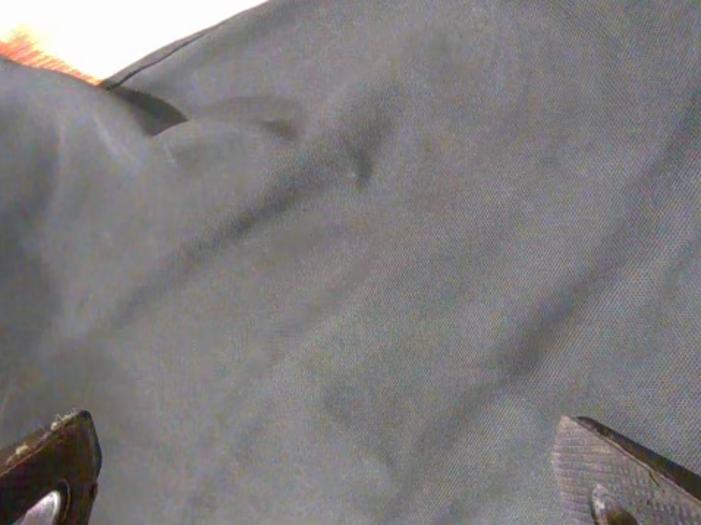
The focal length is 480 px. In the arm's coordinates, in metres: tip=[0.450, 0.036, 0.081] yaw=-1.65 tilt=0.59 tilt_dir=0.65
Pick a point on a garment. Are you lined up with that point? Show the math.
Garment: pixel (402, 228)
Going straight down, the gripper lands at: (436, 356)
Offset right in the picture: about -0.013 m
Offset up in the picture: about 0.048 m
Picture right, in the arm's axes = (cos(yaw), sin(yaw)) = (cos(-1.65), sin(-1.65)) = (-0.079, -0.997)
Picture up, in the arm's axes = (-sin(yaw), cos(yaw)) = (0.997, -0.079)
Move = offset right * picture right + offset up * picture up = -0.013 * (-0.079, -0.997) + 0.048 * (0.997, -0.079) = (0.049, 0.009) m
Goal = tip + move = (0.450, 0.036) + (0.049, 0.009) = (0.499, 0.045) m
Length of the move = sqrt(0.049^2 + 0.009^2) = 0.050 m
Lined up (within 0.02 m)? 0.050 >= 0.02, so no
